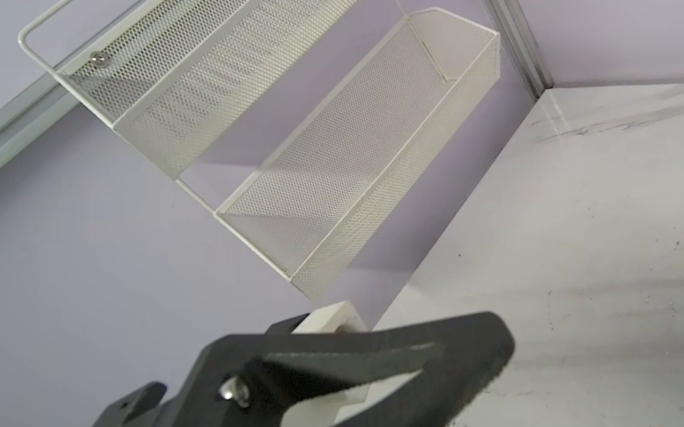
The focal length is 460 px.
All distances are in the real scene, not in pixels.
| Distance (the spot at [60, 282], the spot at [547, 120]) | 0.59 metres |
| Distance (the spot at [638, 362], the spot at [457, 347]) | 0.33 metres |
| Distance (the spot at [294, 211], the spot at [677, 374]) | 0.40 metres |
| the spot at [62, 409] depth from viewpoint | 0.51 metres |
| range to the spot at [547, 120] | 0.62 metres |
| sensor-to-spot at [60, 282] distance | 0.49 metres |
| distant one of the spot at [457, 347], the spot at [677, 374] | the spot at [677, 374] |
| depth at the spot at [638, 362] | 0.33 metres |
